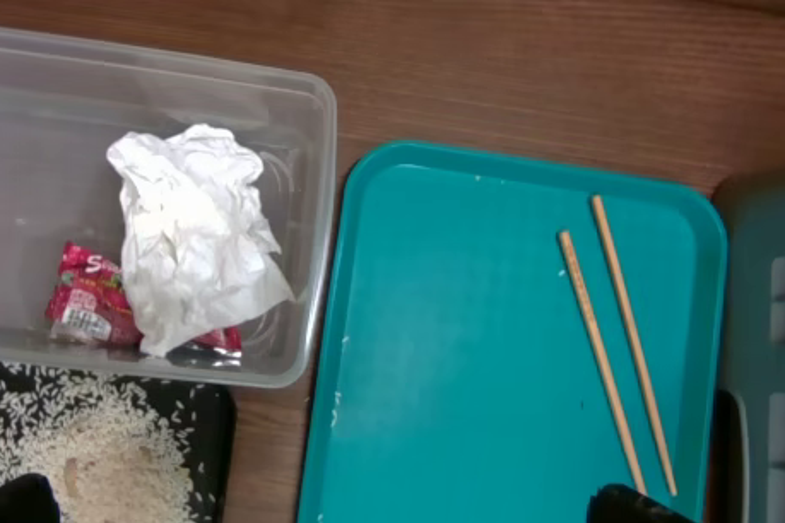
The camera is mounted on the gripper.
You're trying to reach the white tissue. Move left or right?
Left.
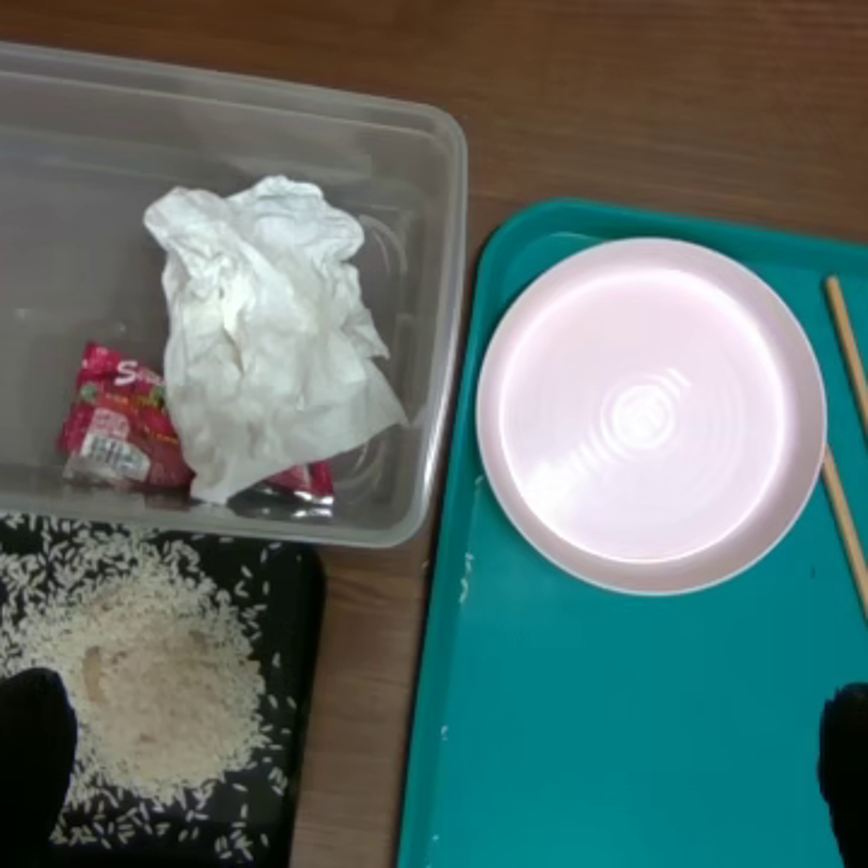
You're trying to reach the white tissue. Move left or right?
Left.
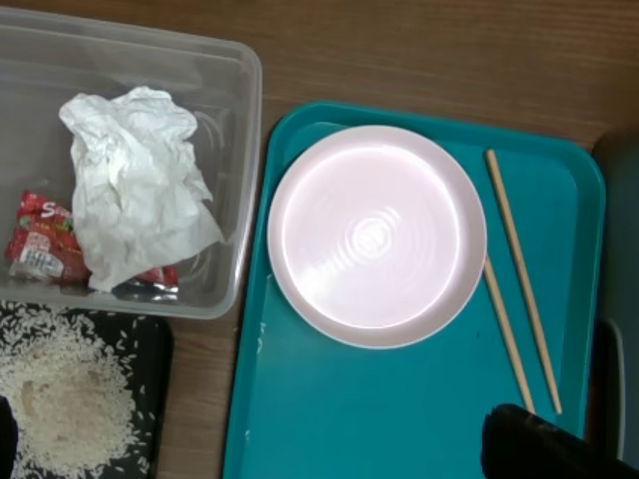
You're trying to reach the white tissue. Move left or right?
Left.
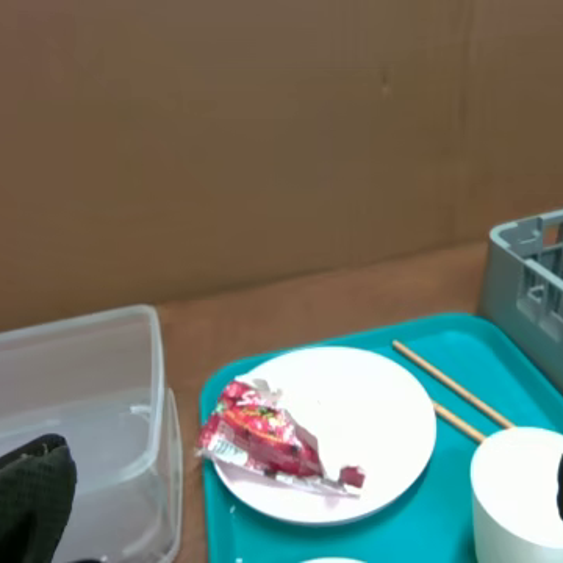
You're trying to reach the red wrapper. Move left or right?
Left.
